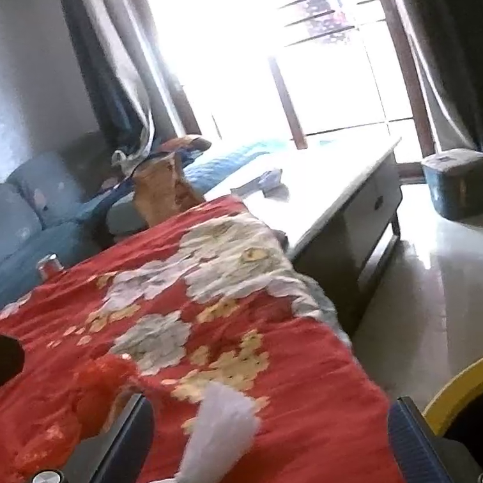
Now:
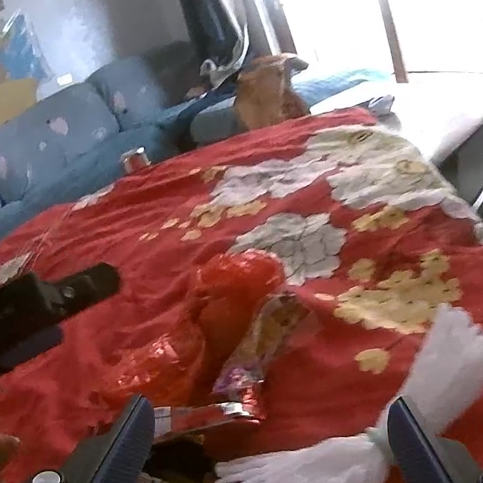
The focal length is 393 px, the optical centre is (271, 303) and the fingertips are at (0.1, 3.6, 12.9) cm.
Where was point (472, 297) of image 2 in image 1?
[276, 365]
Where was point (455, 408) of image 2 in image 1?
[223, 456]
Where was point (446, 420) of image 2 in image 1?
[226, 465]
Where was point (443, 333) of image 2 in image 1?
[211, 403]
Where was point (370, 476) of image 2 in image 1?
out of view
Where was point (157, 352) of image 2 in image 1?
[50, 435]
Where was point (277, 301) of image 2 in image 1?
[127, 390]
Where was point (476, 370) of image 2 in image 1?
[227, 429]
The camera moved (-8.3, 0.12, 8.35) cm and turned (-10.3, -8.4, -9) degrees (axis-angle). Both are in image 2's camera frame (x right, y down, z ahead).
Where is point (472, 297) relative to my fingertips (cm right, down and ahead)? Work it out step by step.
In image 1: (276, 365)
Lens distortion: too large to triangulate
Estimated depth: about 23.0 cm
Right of the camera: about 13.0 cm
Down from the camera: about -0.4 cm
Offset = (right, down, depth) - fingertips = (13.0, -0.4, 23.0) - (0.1, 3.6, 12.9) = (12.9, -4.0, 10.1) cm
Between the fingers? no
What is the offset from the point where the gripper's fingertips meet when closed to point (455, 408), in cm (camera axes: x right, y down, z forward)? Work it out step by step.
In image 1: (223, 456)
Lens distortion: too large to triangulate
Estimated depth: about 14.9 cm
Right of the camera: about 7.8 cm
Down from the camera: about 4.5 cm
Offset = (right, down, depth) - fingertips = (7.8, 4.5, 14.9) - (0.1, 3.6, 12.9) = (7.7, 0.9, 2.0) cm
Between the fingers? no
